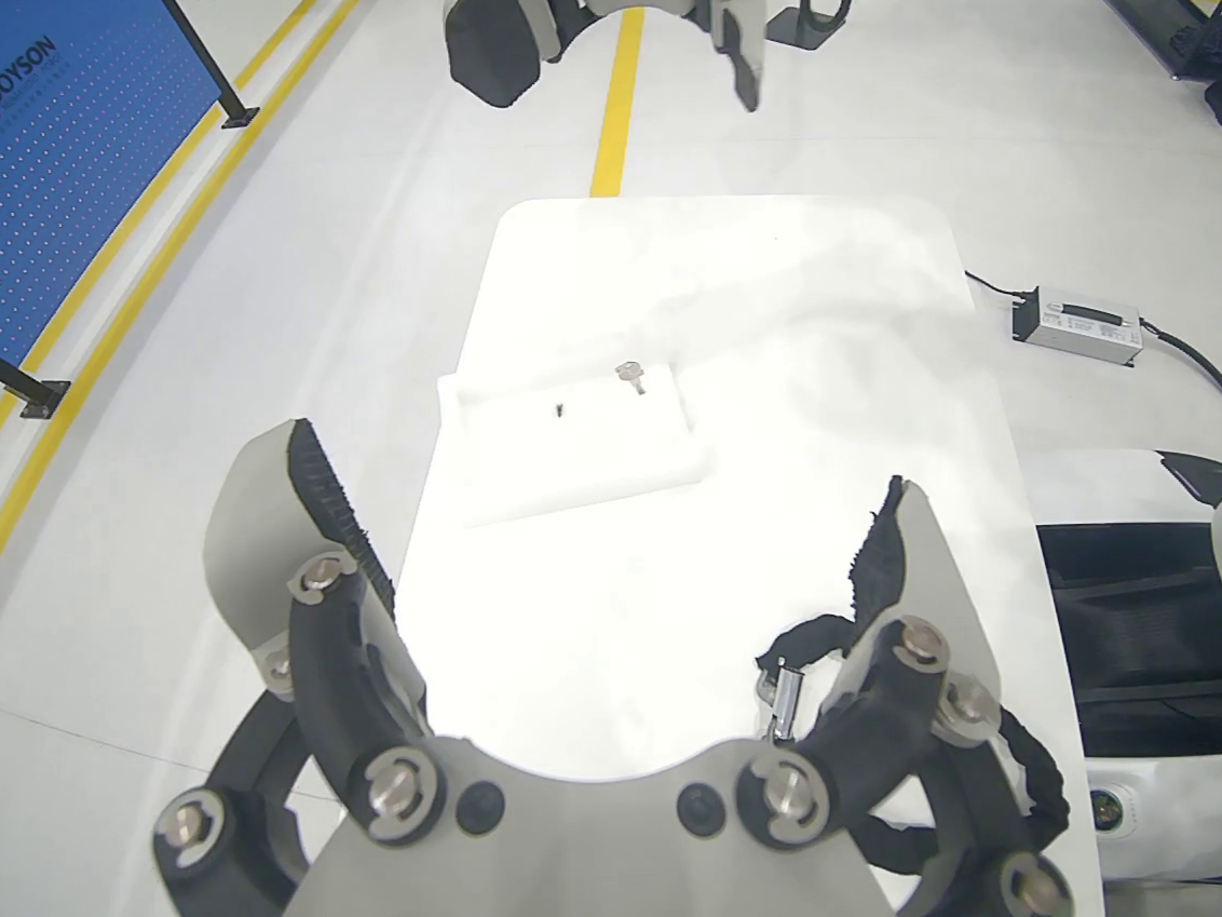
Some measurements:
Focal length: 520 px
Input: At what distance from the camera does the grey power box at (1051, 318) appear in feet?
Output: 4.0 ft
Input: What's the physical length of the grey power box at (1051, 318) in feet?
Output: 1.0 ft
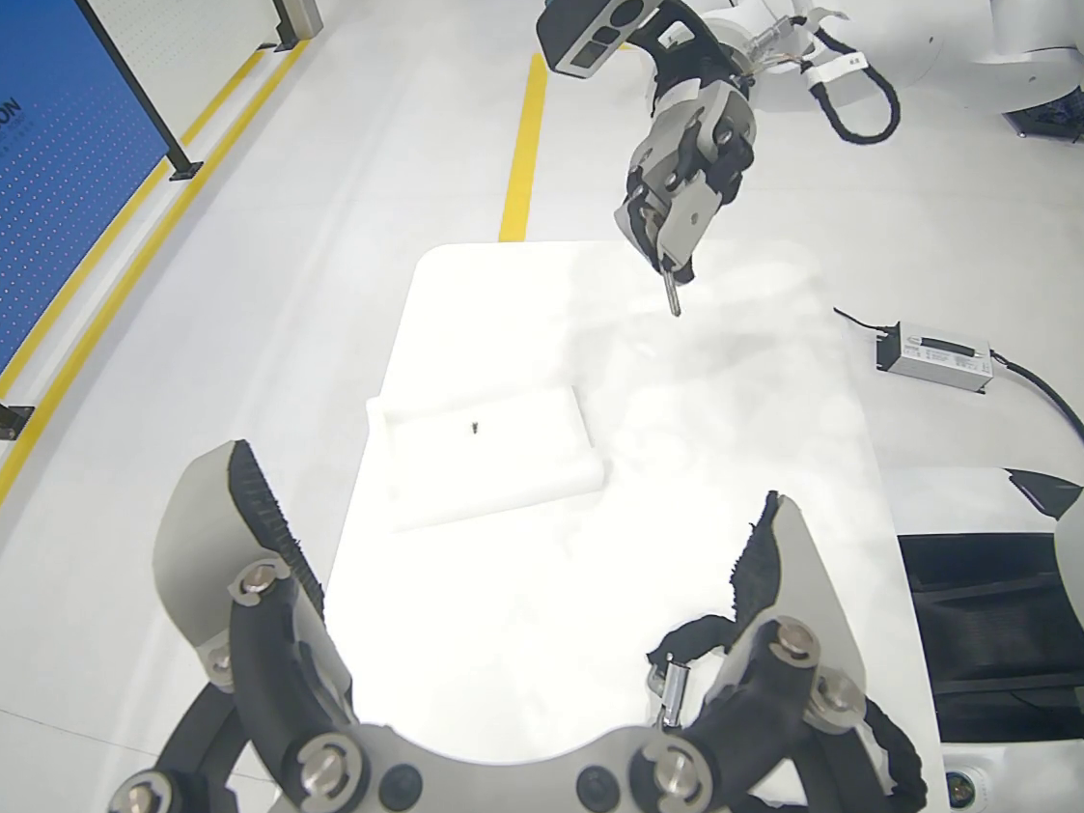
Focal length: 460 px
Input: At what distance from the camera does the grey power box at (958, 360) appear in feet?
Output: 3.9 ft
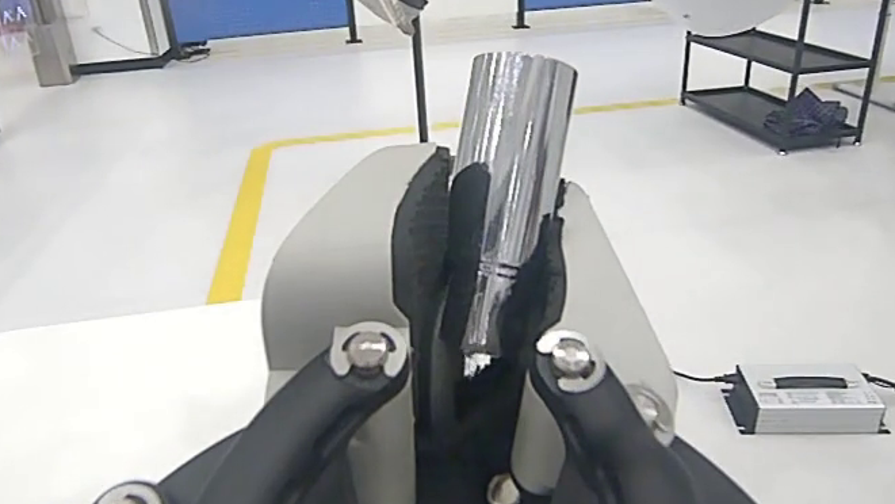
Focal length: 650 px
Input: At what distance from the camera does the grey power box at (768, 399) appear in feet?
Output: 4.2 ft
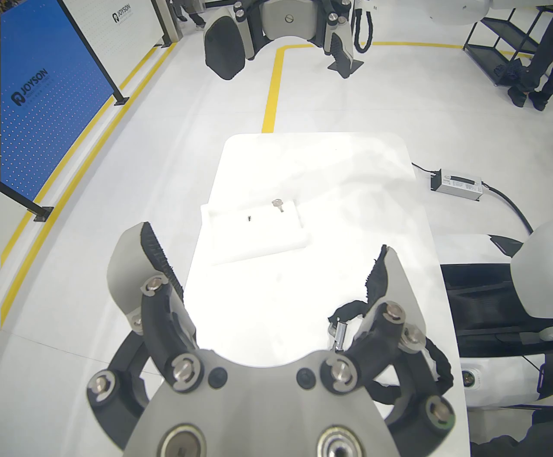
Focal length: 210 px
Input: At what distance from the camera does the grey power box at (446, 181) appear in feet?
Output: 4.0 ft
